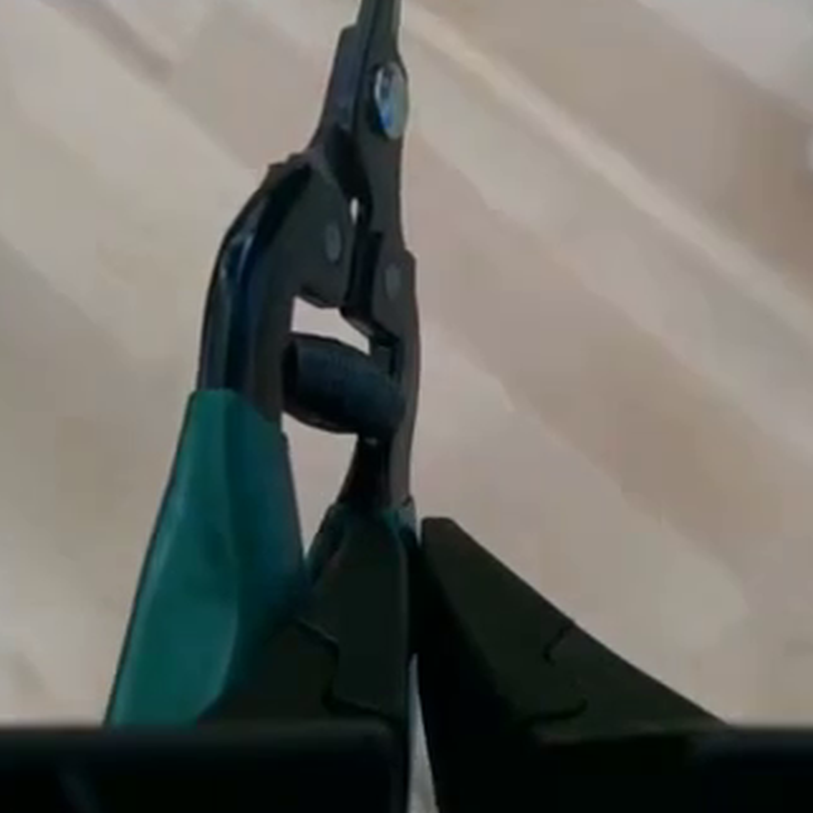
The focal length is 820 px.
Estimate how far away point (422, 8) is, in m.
0.328
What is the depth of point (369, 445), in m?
0.110
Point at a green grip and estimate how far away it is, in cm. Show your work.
Pixel: (223, 587)
Edges: (150, 552), (304, 591)
Size in the image = √((304 - 150)² + (591 - 552)²) = 159 px
True size ≈ 1.6 cm
Depth = focal length · true size / size in the image = 820 · 1.6 / 159 = 8.3 cm
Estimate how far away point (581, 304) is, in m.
0.313
